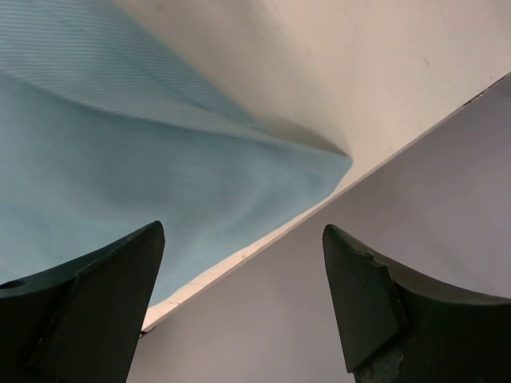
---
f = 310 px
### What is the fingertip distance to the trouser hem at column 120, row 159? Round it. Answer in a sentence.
The gap from the gripper tips to the trouser hem at column 120, row 159 is around 9 centimeters.

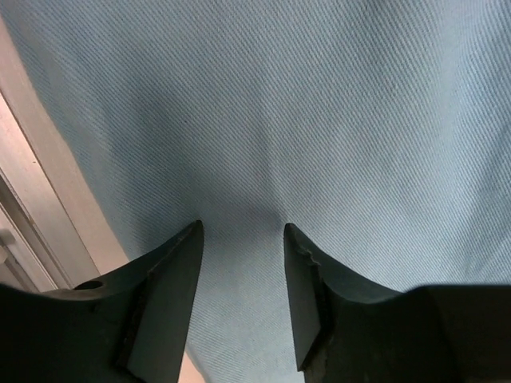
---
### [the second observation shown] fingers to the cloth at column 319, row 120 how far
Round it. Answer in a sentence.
The distance separating the cloth at column 319, row 120 from the fingertips is 6 centimeters.

